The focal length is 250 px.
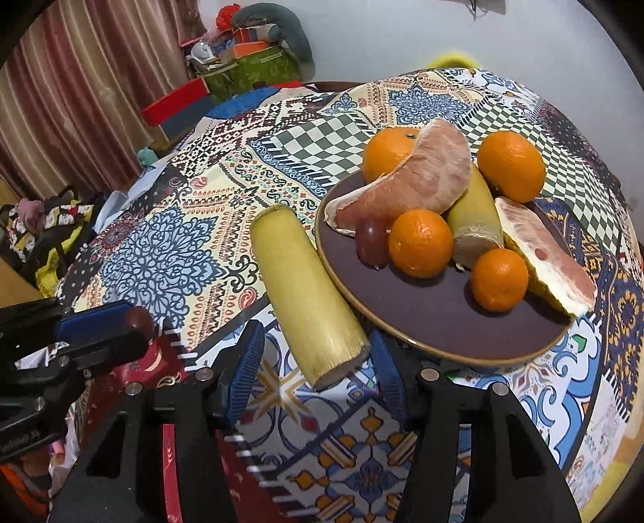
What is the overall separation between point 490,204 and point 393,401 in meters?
0.127

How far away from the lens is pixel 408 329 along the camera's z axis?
103 millimetres

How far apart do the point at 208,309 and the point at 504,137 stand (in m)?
0.246

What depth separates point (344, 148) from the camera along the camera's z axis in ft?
0.772

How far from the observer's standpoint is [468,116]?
0.252 m

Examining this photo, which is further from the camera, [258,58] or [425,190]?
[258,58]

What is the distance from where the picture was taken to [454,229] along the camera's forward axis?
0.122m

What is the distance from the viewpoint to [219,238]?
17.8 cm

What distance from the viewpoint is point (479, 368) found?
0.100 metres

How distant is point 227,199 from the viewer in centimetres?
20.0

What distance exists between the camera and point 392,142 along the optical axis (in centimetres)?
14.6

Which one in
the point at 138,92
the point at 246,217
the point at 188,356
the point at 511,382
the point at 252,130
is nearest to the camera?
the point at 511,382

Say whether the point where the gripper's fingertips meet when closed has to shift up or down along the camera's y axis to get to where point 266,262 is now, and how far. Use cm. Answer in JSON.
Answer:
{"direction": "up", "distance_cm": 3.9}

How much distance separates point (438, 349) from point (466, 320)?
36 millimetres

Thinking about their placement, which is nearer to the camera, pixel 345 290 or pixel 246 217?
pixel 345 290

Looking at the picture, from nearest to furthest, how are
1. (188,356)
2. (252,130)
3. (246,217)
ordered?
(188,356) → (246,217) → (252,130)

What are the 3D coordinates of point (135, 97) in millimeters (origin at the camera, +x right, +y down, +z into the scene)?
(-1165, -1105, 1015)

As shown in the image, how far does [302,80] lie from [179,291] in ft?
5.723

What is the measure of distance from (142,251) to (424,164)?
8.50 inches

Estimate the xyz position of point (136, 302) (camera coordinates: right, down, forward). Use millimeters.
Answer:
(-130, 26, 147)

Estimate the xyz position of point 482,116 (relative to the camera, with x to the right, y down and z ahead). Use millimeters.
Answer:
(243, -218, 249)

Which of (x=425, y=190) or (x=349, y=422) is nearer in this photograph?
(x=349, y=422)

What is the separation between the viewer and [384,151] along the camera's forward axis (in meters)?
0.148

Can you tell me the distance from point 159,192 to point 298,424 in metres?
0.314

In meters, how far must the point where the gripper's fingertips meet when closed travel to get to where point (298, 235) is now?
0.056

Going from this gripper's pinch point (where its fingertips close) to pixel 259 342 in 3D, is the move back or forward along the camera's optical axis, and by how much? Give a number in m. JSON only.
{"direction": "back", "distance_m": 0.023}

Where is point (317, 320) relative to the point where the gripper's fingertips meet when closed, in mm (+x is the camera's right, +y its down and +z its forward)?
(0, -13, -21)
